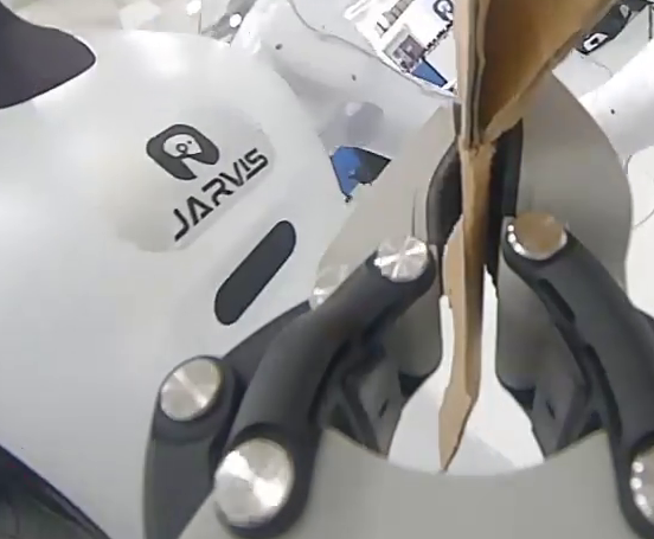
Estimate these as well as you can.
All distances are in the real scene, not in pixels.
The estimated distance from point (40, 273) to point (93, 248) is 2.2 centimetres.
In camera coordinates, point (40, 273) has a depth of 28.1 centimetres.
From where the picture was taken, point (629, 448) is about 6.4 centimetres away.
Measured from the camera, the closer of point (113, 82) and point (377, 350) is point (377, 350).
